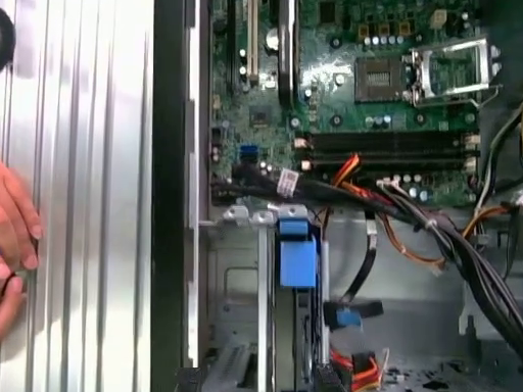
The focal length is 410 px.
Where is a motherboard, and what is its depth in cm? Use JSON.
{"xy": [335, 67], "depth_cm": 38.0}
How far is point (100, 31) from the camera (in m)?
0.430
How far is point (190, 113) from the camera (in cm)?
24.1
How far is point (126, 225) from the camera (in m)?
0.417
